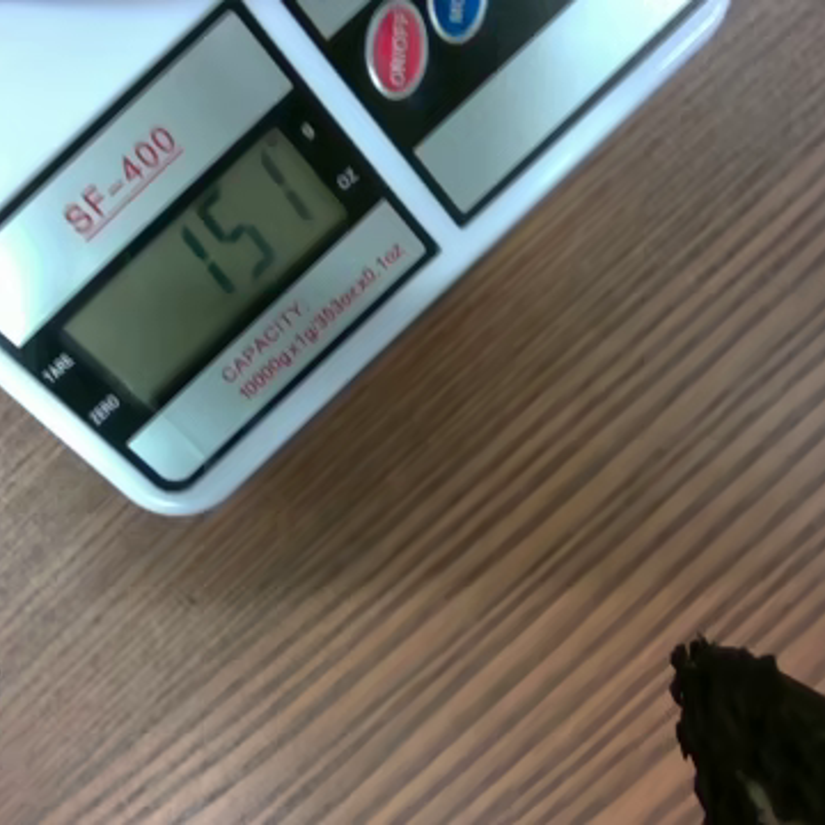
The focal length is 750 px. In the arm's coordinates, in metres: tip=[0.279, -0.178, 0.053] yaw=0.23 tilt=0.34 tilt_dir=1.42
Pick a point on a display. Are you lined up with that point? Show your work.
Display: pixel (200, 278)
Going straight down, the gripper lands at: (310, 525)
Offset right in the image ≈ -0.021 m
Offset up in the image ≈ 0.051 m
Image right, in the arm's axes = (cos(yaw), sin(yaw)) = (cos(0.23), sin(0.23)) = (0.974, 0.228)
Image up, in the arm's axes = (-sin(yaw), cos(yaw)) = (-0.228, 0.974)
Move = offset right × image right + offset up × image up = -0.021 × (0.974, 0.228) + 0.051 × (-0.228, 0.974) = (-0.032, 0.045) m
Target = tip + move = (0.279, -0.178) + (-0.032, 0.045) = (0.247, -0.133) m
Length of the move = √((-0.032)² + 0.045²) = 0.055 m
Lined up (within 0.02 m)? 0.055 ≥ 0.02, so no
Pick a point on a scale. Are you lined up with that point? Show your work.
Scale: pixel (170, 191)
Going straight down, the gripper lands at: (310, 525)
Offset right in the image ≈ -0.025 m
Offset up in the image ≈ 0.065 m
Image right, in the arm's axes = (cos(yaw), sin(yaw)) = (cos(0.23), sin(0.23)) = (0.974, 0.228)
Image up, in the arm's axes = (-sin(yaw), cos(yaw)) = (-0.228, 0.974)
Move = offset right × image right + offset up × image up = -0.025 × (0.974, 0.228) + 0.065 × (-0.228, 0.974) = (-0.039, 0.058) m
Target = tip + move = (0.279, -0.178) + (-0.039, 0.058) = (0.240, -0.120) m
Length of the move = √((-0.039)² + 0.058²) = 0.070 m
Lined up (within 0.02 m)? 0.070 ≥ 0.02, so no
